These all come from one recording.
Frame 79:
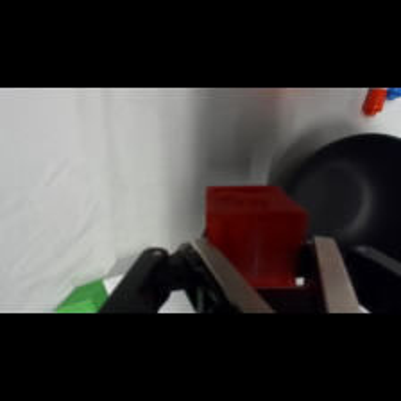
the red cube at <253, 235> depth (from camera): 11.5 cm.
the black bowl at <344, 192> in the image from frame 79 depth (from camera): 29.0 cm.
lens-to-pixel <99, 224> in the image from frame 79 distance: 31.3 cm.
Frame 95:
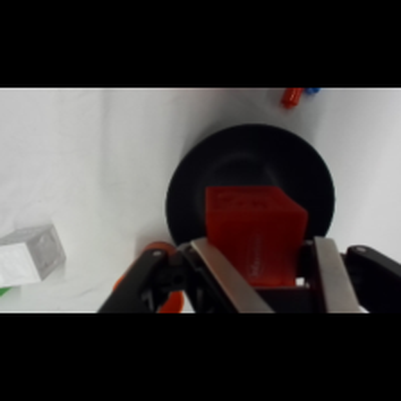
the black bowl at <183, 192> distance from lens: 25.2 cm.
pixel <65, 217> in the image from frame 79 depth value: 31.2 cm.
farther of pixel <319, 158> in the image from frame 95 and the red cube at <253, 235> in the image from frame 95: Pixel <319, 158> in the image from frame 95.
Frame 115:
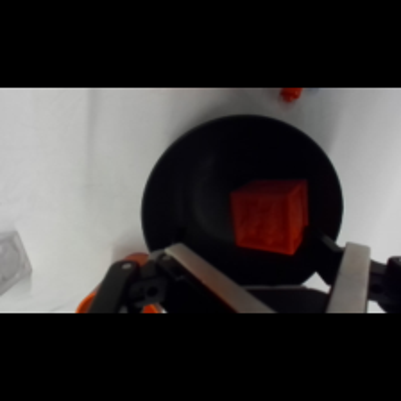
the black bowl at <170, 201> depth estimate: 22.3 cm.
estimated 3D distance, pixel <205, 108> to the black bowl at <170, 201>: 10.2 cm.
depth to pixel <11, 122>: 22.5 cm.
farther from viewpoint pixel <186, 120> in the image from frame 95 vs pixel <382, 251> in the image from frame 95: Pixel <382, 251> in the image from frame 95.
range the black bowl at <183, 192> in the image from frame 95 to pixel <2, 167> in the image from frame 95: 23.6 cm.
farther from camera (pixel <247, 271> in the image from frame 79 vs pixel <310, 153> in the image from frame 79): Pixel <310, 153> in the image from frame 79.
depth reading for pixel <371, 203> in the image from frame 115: 24.9 cm.
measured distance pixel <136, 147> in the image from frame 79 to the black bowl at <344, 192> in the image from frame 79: 28.4 cm.
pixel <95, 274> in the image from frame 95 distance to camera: 32.0 cm.
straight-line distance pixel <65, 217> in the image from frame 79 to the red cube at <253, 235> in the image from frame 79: 29.8 cm.
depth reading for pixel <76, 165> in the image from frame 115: 23.7 cm.
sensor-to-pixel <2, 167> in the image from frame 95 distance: 27.6 cm.
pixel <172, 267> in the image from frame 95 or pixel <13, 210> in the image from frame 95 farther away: Pixel <13, 210> in the image from frame 95.
